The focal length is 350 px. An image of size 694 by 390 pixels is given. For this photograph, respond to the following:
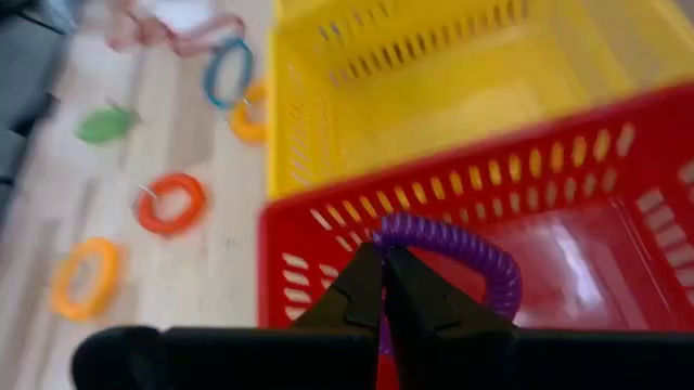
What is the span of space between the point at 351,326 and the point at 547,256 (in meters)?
0.122

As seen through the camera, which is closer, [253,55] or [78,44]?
[253,55]

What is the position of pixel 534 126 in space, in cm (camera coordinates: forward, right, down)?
(11.4, 6.1, -2.3)

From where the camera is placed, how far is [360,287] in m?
0.074

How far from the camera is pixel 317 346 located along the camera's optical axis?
3.5cm

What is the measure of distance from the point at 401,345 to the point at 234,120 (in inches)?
8.43

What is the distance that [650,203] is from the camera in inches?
5.13

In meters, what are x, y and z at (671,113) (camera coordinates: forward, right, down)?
(0.104, 0.096, -0.025)

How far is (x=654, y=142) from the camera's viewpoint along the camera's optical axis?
0.370ft

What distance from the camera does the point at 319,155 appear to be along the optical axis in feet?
0.606

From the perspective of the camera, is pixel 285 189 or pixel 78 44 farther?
pixel 78 44

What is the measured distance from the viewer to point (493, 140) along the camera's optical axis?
0.117 metres

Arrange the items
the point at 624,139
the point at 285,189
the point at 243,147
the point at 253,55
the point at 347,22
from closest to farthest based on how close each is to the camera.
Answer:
the point at 624,139
the point at 285,189
the point at 347,22
the point at 243,147
the point at 253,55

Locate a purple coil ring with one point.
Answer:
[461,244]

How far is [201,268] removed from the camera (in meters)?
0.216

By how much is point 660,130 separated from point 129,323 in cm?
27.7

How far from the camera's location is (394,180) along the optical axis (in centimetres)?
12.9

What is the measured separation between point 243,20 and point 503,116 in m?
0.243
